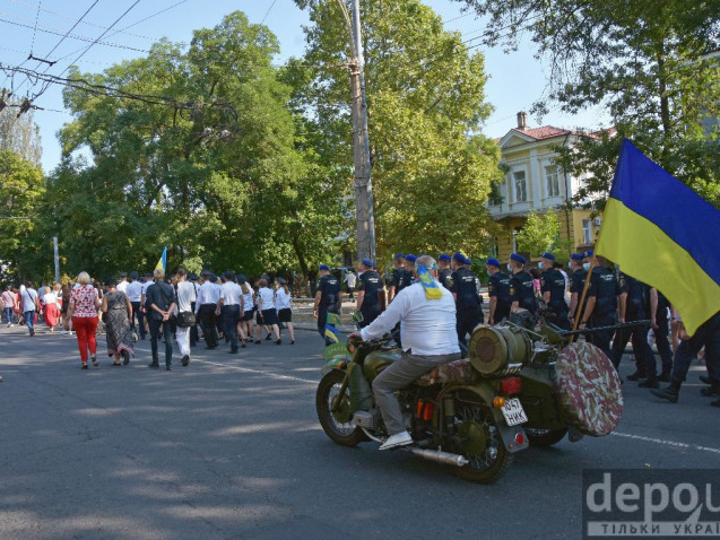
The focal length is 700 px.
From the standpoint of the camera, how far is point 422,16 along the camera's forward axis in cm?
3152

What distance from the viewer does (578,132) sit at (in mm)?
18836

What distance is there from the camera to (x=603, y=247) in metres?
5.55

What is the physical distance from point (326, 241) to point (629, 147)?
3422 cm

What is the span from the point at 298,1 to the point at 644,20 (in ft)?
62.1

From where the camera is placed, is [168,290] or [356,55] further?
[356,55]

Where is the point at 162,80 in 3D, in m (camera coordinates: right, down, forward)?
(-10.47, -10.02, 36.91)

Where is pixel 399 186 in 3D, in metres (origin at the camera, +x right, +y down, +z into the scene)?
(1.62, -3.41, 28.95)

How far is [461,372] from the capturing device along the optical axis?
17.5 feet

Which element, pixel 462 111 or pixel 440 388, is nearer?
pixel 440 388

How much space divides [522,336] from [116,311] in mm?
9921

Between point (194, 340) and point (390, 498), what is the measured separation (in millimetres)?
13222

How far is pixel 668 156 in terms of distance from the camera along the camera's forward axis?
1724cm

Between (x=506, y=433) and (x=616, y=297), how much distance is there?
5328 millimetres

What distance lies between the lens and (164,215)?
3357 centimetres

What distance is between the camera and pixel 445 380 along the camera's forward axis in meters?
5.39

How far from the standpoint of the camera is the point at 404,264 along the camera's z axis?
555 inches

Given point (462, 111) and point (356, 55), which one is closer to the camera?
point (356, 55)

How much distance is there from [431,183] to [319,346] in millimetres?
14067

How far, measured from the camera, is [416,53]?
30.9 metres

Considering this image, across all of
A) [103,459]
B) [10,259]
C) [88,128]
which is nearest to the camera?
[103,459]

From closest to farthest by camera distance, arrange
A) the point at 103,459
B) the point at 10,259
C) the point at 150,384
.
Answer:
the point at 103,459
the point at 150,384
the point at 10,259

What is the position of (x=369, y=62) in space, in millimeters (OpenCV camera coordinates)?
(389, -9054, 30751)
